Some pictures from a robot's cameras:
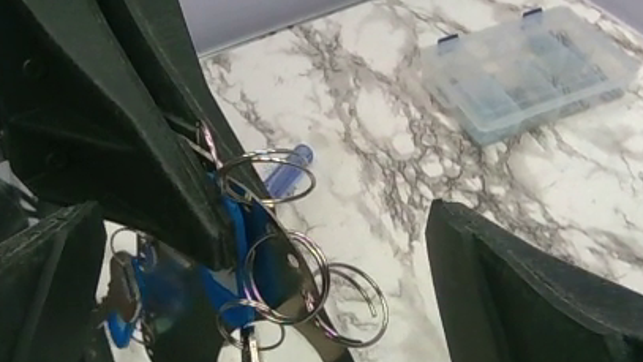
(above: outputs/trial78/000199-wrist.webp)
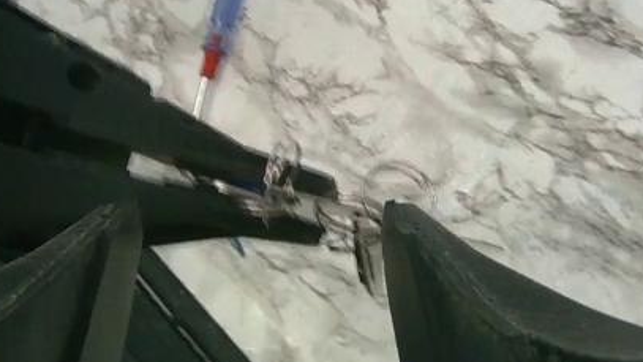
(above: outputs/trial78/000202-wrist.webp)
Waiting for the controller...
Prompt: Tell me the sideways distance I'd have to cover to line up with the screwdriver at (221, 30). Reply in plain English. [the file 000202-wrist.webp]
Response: In the left-right direction, the screwdriver at (221, 30) is displaced from the claw by 5.2 centimetres left.

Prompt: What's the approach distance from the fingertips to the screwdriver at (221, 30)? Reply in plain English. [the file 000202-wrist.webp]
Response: The forward offset of the screwdriver at (221, 30) from the gripper's fingertips along the tool axis is 36.8 centimetres.

